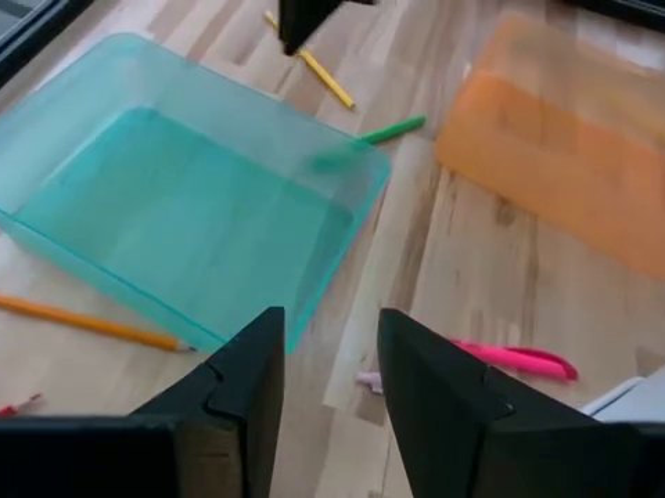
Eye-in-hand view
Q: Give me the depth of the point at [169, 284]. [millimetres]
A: 325 millimetres
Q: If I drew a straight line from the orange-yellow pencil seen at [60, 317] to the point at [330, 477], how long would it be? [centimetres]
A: 21.1 centimetres
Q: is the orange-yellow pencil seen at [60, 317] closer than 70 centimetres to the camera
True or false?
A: True
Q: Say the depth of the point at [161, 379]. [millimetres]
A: 290 millimetres
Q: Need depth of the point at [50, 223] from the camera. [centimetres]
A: 32.9 centimetres
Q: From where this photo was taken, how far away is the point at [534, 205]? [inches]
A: 16.5 inches
